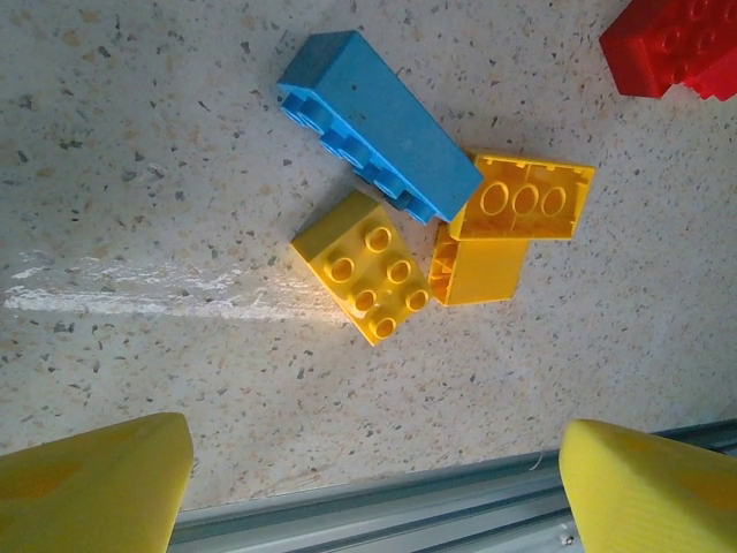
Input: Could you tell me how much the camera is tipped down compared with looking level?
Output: 53°
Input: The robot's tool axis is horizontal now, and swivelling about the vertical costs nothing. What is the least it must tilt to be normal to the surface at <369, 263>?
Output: 87°
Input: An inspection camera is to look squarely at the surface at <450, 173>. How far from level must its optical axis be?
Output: 89°
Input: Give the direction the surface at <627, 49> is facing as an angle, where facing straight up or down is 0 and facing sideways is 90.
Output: 89°
